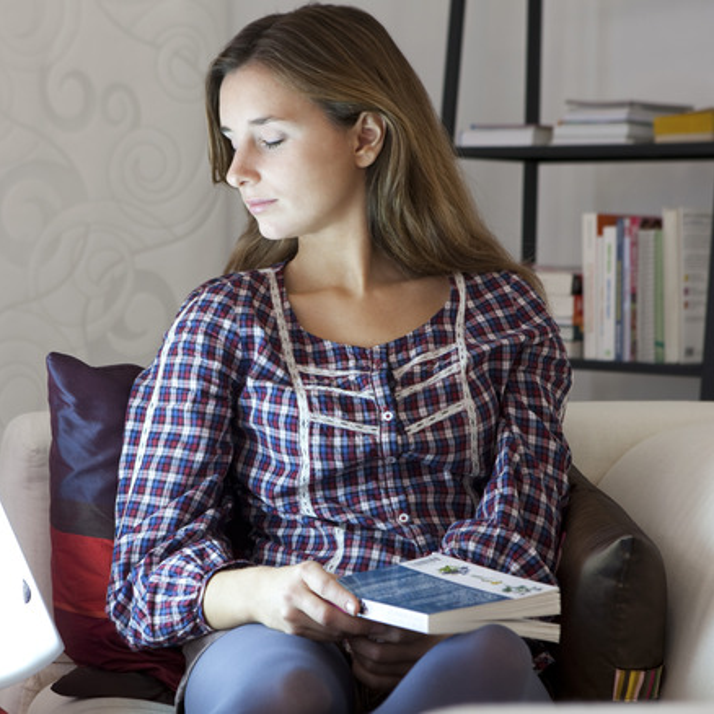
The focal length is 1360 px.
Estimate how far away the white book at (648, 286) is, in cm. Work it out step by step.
Edge pixels: (650, 228), (647, 362)
True size ≈ 27.3 cm
Size in the image = √((650 - 647)² + (362 - 228)²) = 134 px
Depth = focal length × true size / size in the image = 1360 × 27.3 / 134 = 277.1 cm
